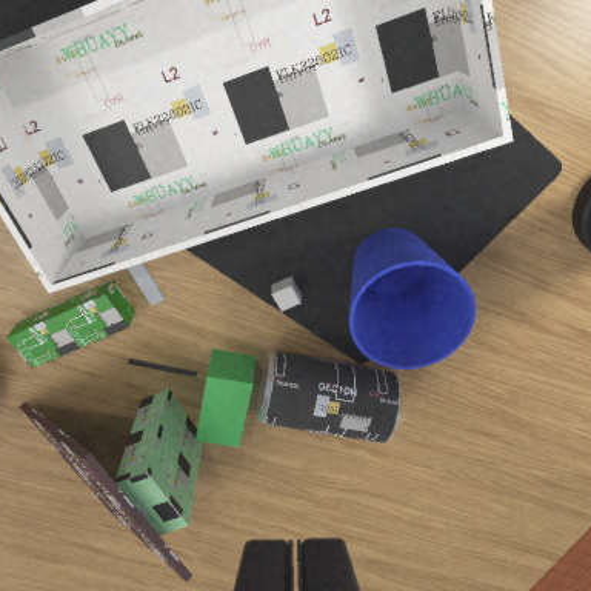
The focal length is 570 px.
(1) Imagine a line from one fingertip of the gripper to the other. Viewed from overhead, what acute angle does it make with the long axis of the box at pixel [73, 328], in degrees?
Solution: 23 deg
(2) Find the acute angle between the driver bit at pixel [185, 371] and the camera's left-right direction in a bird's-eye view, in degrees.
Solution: 15 deg
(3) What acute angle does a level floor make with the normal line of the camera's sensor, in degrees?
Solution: 61 deg
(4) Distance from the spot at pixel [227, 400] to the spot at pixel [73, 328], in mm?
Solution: 148 millimeters
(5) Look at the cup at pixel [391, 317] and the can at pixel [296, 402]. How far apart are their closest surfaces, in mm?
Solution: 58 millimeters
